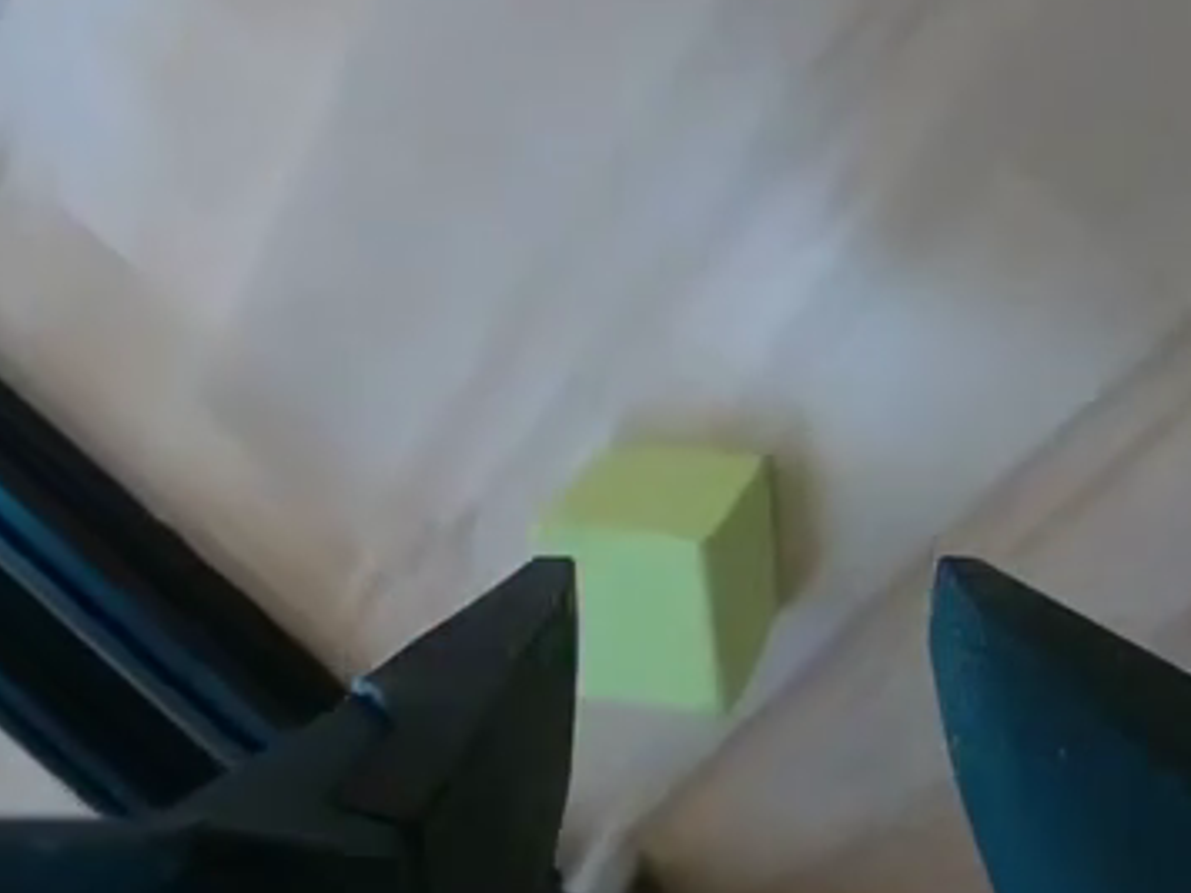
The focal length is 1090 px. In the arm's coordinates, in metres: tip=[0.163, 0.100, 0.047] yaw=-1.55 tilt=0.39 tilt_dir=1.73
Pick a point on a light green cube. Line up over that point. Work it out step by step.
Light green cube: at (667, 566)
Spot straight below the gripper: (910, 386)
Error right in the picture ≈ -0.028 m
Error up in the picture ≈ -0.023 m
Picture right, in the arm's axes = (cos(yaw), sin(yaw)) = (cos(-1.55), sin(-1.55)) = (0.021, -1.000)
Picture up, in the arm's axes = (-sin(yaw), cos(yaw)) = (1.000, 0.021)
Move = error right × picture right + error up × picture up = -0.028 × (0.021, -1.000) + (-0.023) × (1.000, 0.021) = (-0.024, 0.028) m
Goal = tip + move = (0.163, 0.100) + (-0.024, 0.028) = (0.139, 0.128) m
Distance to move = √((-0.024)² + 0.028²) = 0.037 m
Lined up before moving (within 0.02 m)? 0.037 ≥ 0.02, so no
